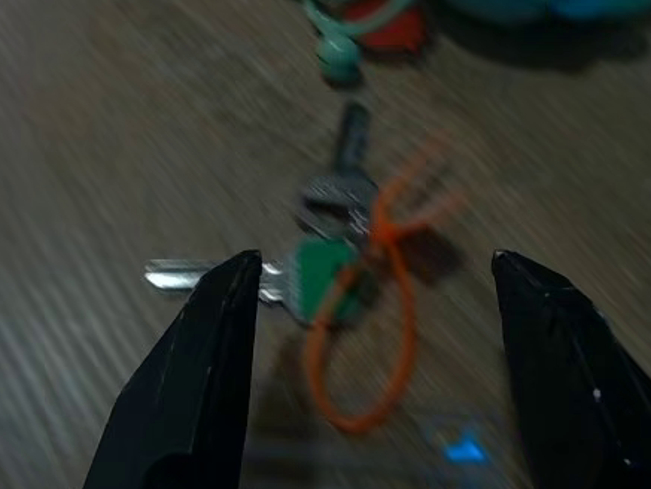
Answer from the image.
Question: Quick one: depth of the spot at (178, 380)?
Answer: About 0.077 m.

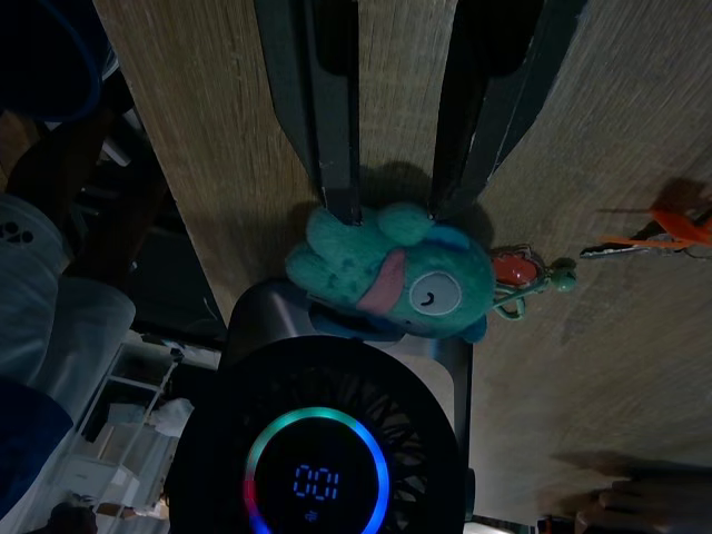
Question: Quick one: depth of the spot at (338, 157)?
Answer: About 0.082 m.

